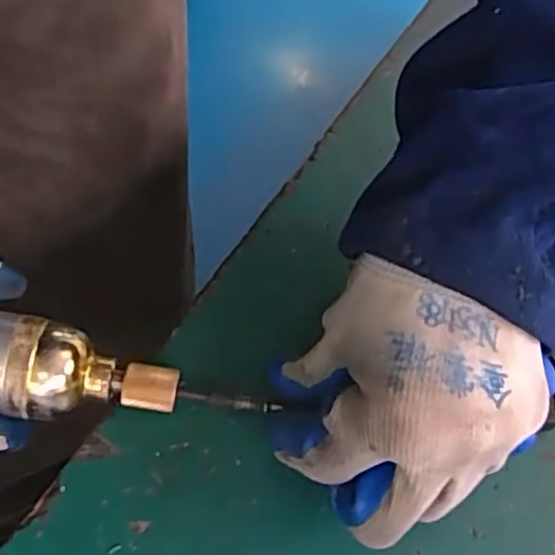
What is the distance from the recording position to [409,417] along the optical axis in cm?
20.6

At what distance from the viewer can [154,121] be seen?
0.495m

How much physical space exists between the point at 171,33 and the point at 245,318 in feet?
0.774

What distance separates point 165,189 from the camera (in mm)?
540

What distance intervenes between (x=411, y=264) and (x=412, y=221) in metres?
0.013

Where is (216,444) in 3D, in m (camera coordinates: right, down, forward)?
(-0.026, 0.070, 0.285)

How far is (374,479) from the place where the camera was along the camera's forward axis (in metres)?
0.231

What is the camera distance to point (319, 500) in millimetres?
274

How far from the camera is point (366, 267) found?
0.236 meters

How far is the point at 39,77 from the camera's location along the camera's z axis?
41.6 centimetres

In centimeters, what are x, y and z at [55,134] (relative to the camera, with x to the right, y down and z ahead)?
(-14.4, -9.2, 46.1)

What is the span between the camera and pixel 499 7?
23.0 centimetres

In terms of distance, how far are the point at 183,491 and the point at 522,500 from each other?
5.37 inches

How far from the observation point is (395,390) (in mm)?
210

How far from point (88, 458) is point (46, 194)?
0.867 feet

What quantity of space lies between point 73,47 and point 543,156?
0.929 ft

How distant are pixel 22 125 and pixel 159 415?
0.794 ft

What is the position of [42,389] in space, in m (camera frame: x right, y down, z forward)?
(-0.094, 0.045, 0.275)
